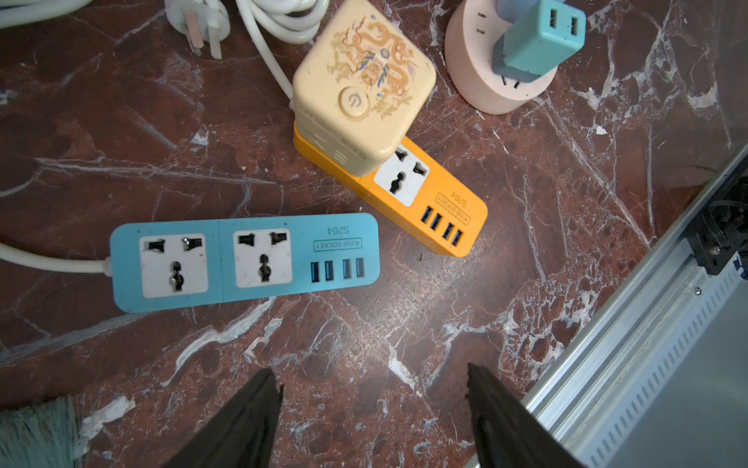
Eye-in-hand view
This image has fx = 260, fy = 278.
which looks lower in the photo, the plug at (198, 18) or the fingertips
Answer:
the fingertips
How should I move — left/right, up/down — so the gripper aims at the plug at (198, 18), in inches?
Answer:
left: 4.3 inches / up: 5.0 inches
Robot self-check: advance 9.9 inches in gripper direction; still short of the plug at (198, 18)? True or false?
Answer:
false
